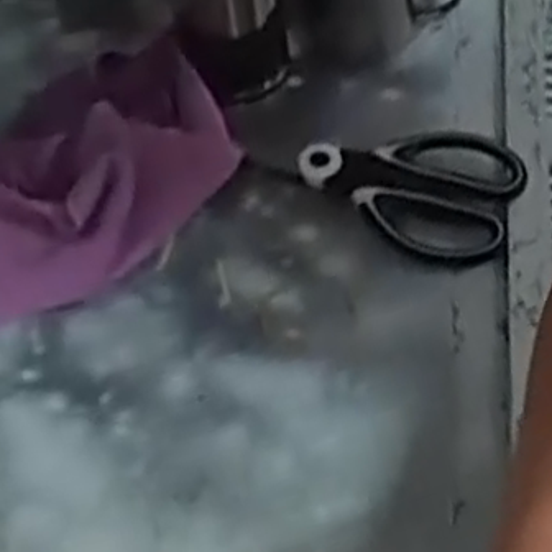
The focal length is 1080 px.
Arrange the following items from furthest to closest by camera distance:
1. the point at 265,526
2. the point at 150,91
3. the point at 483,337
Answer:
the point at 150,91 → the point at 483,337 → the point at 265,526

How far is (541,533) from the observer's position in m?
0.364

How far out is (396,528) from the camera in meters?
0.489

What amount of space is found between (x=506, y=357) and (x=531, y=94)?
18.4 cm

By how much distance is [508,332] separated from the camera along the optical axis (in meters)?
0.548

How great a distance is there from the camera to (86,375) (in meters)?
0.555

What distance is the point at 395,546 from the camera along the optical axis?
48.4 cm

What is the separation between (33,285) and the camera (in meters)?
0.578

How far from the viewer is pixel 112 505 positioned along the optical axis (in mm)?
506

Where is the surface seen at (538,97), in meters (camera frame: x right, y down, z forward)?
(0.158, -0.108, 0.648)

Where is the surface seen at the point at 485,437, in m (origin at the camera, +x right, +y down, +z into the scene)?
(0.101, 0.078, 0.515)

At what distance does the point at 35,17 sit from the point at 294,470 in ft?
1.262

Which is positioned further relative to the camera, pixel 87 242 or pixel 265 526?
pixel 87 242

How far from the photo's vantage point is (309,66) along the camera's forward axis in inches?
26.74

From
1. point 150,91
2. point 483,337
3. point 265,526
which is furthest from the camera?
point 150,91

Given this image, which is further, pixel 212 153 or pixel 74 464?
pixel 212 153

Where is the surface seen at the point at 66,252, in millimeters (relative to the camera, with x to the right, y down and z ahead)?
(-109, -12, 581)

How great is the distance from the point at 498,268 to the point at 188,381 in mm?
174

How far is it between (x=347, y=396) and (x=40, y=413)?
152 millimetres

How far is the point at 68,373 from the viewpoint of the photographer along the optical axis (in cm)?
55.6

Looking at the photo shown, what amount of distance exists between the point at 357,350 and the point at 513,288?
9.0 centimetres

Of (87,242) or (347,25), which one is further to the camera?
(347,25)

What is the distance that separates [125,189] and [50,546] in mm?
191
